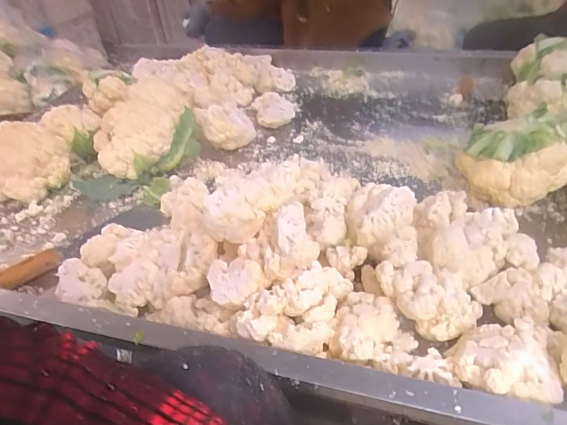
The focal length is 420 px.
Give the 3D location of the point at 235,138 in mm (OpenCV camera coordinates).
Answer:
(-100, -150, 896)

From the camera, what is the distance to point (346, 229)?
0.610m

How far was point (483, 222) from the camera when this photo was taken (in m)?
0.593

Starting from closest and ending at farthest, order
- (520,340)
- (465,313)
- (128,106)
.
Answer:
(520,340) < (465,313) < (128,106)

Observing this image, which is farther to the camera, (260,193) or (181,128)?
(181,128)

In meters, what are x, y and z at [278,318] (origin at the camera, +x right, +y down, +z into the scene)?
(-0.007, 0.127, 0.496)

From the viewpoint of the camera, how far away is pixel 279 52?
1301 millimetres

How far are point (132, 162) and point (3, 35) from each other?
43.05 inches

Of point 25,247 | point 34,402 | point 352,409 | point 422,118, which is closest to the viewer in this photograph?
point 34,402

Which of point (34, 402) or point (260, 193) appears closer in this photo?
point (34, 402)

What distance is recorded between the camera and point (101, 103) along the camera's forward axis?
105.8 centimetres

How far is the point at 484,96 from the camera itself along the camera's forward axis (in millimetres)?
1051

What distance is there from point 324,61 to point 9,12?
1.291m

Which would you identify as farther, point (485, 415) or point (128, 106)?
point (128, 106)

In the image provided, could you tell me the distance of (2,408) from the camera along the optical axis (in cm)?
24.6

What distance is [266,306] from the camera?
0.469 m

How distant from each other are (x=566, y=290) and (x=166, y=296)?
0.518m

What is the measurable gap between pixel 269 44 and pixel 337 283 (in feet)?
3.242

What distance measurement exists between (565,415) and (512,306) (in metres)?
0.154

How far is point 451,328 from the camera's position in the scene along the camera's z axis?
0.497 metres

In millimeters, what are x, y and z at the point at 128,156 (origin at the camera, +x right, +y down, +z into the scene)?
(-294, -104, 811)

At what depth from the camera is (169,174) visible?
0.864m

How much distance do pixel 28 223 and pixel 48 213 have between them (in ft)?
0.124
